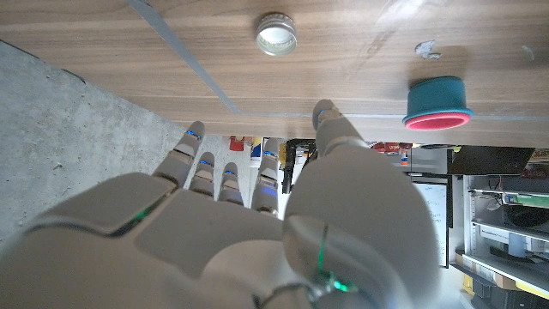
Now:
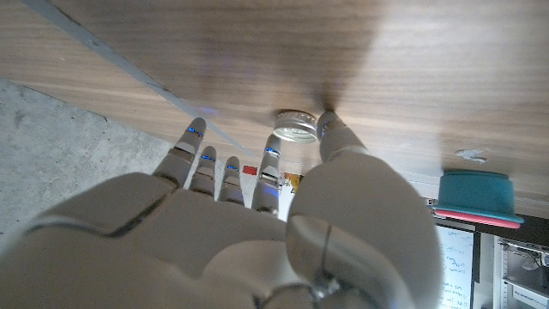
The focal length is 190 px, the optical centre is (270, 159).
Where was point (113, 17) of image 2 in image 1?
out of view
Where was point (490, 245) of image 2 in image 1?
[460, 194]
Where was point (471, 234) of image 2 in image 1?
[444, 187]
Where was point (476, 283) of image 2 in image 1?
[450, 229]
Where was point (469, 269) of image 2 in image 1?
[444, 217]
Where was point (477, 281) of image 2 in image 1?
[451, 227]
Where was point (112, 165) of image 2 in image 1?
[97, 131]
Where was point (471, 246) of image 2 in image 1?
[444, 197]
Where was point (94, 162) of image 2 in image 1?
[78, 127]
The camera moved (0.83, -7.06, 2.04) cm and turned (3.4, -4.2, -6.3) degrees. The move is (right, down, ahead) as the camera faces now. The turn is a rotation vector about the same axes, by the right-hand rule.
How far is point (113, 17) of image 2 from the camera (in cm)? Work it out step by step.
Match in image 1: out of view, so can't triangulate
Estimated depth ≈ 9.1 cm
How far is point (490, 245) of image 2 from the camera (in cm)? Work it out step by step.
Match in image 1: (460, 194)
Lens distortion: small, but non-square pixels can throw off triangulation
Estimated depth ≈ 171.4 cm
